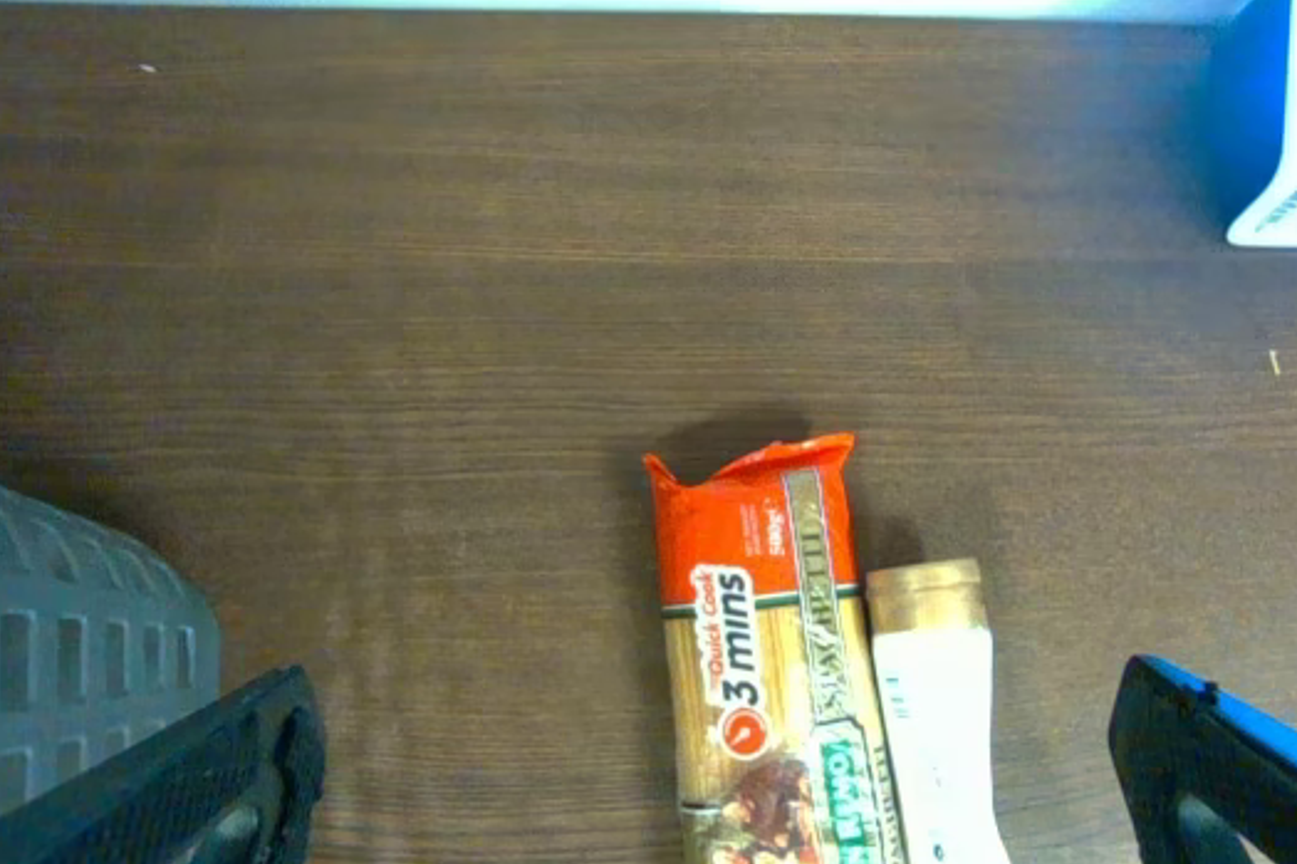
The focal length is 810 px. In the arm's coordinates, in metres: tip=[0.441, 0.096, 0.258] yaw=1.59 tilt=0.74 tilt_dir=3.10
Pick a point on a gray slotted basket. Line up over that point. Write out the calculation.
Gray slotted basket: at (73, 632)
Going straight down, the gripper lands at: (685, 668)
Gap right in the image: about -0.180 m
Gap up in the image: about 0.009 m
Image right, in the arm's axes = (cos(yaw), sin(yaw)) = (cos(1.59), sin(1.59)) = (-0.019, 1.000)
Image up, in the arm's axes = (-sin(yaw), cos(yaw)) = (-1.000, -0.019)
Move = gap right * image right + gap up * image up = -0.180 * (-0.019, 1.000) + 0.009 * (-1.000, -0.019) = (-0.006, -0.180) m
Target = tip + move = (0.441, 0.096) + (-0.006, -0.180) = (0.435, -0.084) m
Distance to move = sqrt((-0.006)^2 + (-0.180)^2) = 0.180 m
Already lined up (within 0.02 m)? 0.180 >= 0.02, so no
